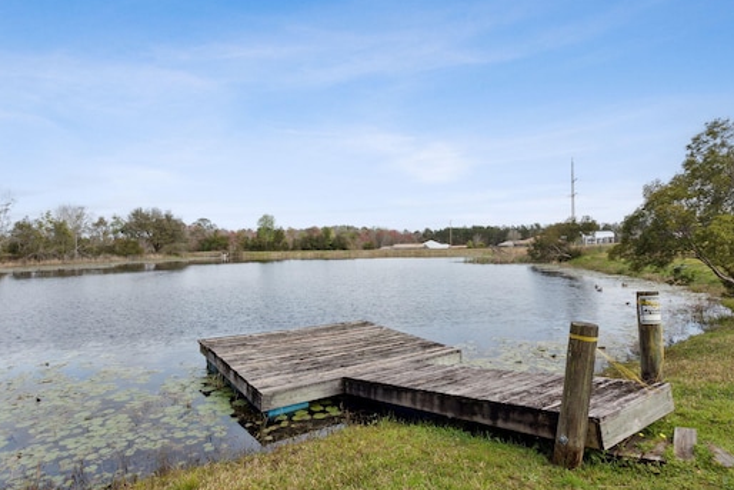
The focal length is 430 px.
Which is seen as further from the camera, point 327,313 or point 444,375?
point 327,313

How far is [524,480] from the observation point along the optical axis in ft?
11.1

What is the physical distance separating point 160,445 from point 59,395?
3.61 metres

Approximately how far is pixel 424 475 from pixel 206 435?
3693 millimetres

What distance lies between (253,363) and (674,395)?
21.0 ft

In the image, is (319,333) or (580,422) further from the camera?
(319,333)

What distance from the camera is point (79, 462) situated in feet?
17.3

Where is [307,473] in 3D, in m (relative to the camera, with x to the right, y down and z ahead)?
(-0.53, 2.08, 3.91)

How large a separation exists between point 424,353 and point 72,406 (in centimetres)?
612

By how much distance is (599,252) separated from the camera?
45469mm

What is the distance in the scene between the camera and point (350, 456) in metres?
4.28

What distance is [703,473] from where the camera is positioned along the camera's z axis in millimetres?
3241

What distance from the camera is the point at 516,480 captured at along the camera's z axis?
340 centimetres

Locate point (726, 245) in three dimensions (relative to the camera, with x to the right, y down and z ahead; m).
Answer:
(8.42, 0.01, 9.91)

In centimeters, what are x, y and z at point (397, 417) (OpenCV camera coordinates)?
(44, 246, 609)

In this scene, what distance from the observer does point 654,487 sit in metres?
3.16

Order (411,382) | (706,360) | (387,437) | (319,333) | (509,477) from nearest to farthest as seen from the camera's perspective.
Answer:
(509,477)
(387,437)
(411,382)
(706,360)
(319,333)

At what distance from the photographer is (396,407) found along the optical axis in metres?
6.14

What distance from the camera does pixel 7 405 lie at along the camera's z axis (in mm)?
7415

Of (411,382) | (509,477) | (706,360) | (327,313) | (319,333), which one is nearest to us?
(509,477)

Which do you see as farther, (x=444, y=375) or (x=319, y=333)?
(x=319, y=333)

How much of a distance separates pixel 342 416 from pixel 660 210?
404 inches

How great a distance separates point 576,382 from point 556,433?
653 millimetres
